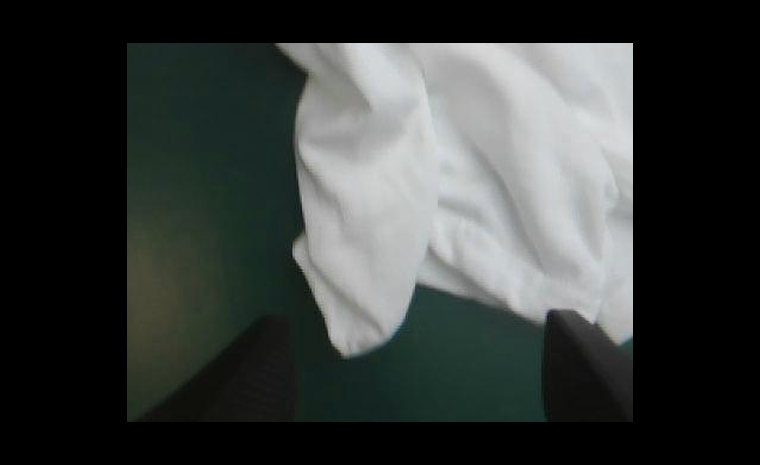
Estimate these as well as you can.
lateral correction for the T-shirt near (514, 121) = right by 4.1 cm
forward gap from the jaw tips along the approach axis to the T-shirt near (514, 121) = 13.6 cm
